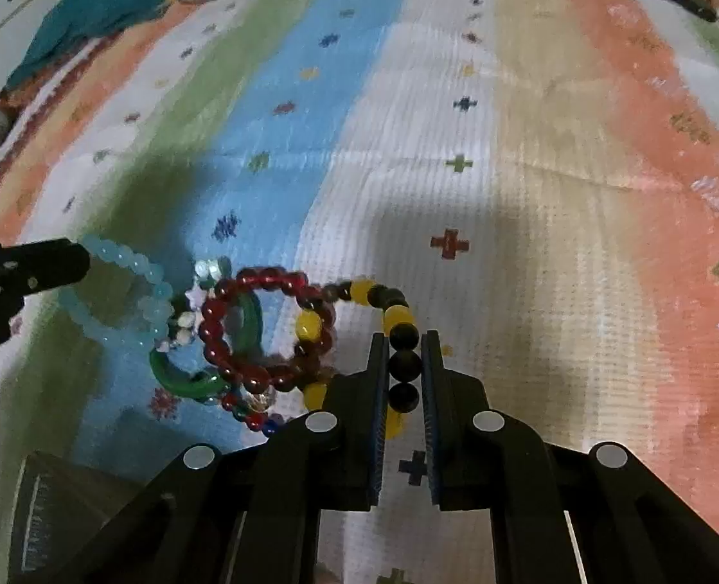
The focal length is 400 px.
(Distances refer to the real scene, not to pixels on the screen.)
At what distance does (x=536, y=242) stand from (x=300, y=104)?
0.696 feet

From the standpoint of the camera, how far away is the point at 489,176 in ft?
0.723

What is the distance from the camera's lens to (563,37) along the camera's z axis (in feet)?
0.947

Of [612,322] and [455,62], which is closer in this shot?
[612,322]

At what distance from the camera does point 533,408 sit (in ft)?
0.534

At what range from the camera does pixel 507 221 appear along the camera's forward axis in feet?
0.672

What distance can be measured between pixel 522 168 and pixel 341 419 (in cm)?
20.0

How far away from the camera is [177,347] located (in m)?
0.213

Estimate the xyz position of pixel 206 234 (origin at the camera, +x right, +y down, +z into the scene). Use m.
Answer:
(-0.102, -0.035, 0.246)

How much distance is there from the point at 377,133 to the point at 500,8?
25.3cm

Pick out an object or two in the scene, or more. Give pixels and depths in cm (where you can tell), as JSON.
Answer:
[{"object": "striped cloth", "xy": [540, 122], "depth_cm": 23.6}, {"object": "green ring", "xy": [180, 379]}, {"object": "yellow bracelet", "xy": [392, 315]}, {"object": "red bracelet", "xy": [245, 327]}]

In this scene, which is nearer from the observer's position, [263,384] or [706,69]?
[263,384]

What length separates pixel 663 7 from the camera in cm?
30.9

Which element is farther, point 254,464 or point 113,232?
point 113,232

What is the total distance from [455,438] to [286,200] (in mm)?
200

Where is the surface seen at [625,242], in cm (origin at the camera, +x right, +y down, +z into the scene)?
(14.9, -2.5, 18.6)

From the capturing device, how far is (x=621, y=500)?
0.160 ft

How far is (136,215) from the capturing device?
26.9cm
